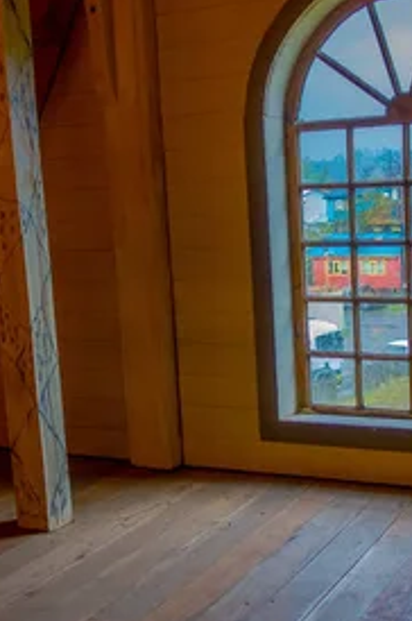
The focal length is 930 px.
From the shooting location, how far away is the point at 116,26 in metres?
4.12

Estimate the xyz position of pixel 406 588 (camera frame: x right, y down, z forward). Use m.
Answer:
(0.63, 0.87, 2.87)

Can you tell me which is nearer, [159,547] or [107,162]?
[159,547]

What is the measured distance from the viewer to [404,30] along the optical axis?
3.78 metres

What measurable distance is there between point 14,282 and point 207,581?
1.32 metres

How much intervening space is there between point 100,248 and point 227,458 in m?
1.17

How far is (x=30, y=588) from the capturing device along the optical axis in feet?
10.1

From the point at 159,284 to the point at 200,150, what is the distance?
0.62m

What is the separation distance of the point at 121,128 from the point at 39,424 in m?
1.39

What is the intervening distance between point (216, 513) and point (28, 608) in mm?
970

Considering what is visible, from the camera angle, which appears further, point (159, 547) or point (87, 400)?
point (87, 400)

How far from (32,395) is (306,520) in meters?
1.14

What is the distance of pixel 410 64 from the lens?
3.76 metres

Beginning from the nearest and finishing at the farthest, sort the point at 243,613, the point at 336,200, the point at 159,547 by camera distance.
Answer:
the point at 243,613 → the point at 159,547 → the point at 336,200

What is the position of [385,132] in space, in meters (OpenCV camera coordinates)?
(0.74, -0.73, 3.84)

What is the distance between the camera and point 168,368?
168 inches

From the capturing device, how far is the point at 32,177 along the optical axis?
3.55m

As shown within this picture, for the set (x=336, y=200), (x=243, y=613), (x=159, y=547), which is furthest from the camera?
(x=336, y=200)

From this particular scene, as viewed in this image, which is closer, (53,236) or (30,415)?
(30,415)

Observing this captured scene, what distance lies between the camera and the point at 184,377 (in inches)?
169

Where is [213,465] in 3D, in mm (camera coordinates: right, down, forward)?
(38, 714, 4271)

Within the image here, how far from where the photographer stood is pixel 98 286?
4.53 m

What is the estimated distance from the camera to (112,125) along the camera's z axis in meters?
4.18
